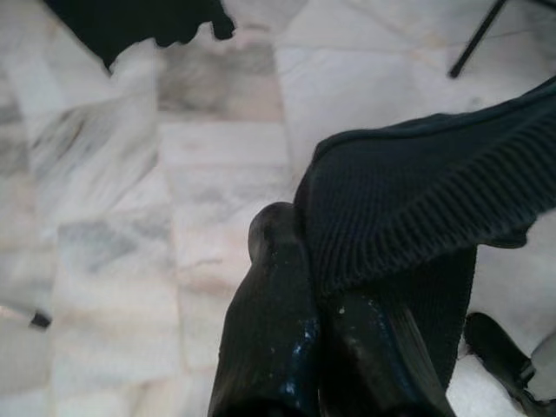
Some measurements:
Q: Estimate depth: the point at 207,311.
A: approximately 26.3 inches
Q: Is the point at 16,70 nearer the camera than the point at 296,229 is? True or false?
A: false
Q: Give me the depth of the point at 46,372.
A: approximately 25.8 inches
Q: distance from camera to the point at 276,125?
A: approximately 31.1 inches
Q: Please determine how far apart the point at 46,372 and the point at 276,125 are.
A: approximately 26.7 inches
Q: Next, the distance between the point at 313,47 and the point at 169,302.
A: approximately 26.6 inches
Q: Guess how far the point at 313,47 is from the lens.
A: approximately 33.4 inches
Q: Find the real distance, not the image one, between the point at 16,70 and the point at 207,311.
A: approximately 31.4 inches
